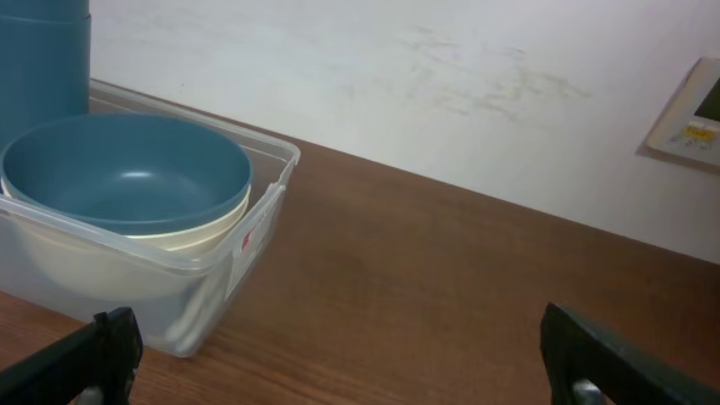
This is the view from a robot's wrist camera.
Counting only the direction the gripper points, the container near column 196, row 282 is ahead of the jaw tips by 112 mm.
The lateral offset of the container near column 196, row 282 from the gripper fingertips is 78 mm to the left.
